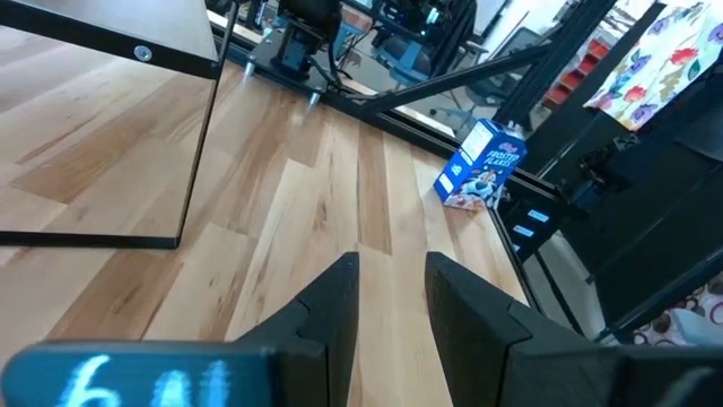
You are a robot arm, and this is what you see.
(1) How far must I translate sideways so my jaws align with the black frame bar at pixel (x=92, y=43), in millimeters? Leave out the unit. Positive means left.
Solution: 134
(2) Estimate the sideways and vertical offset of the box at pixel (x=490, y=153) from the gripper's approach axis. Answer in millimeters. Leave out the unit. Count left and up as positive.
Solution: (-153, -42)
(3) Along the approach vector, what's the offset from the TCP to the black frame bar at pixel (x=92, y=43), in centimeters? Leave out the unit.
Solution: 8.2
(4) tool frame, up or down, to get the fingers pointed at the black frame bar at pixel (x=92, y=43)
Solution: up
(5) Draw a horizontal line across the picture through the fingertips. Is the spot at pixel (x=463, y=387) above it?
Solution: no
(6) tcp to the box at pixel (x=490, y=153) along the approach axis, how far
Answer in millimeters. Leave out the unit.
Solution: 376
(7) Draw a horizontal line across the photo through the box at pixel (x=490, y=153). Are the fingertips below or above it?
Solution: below
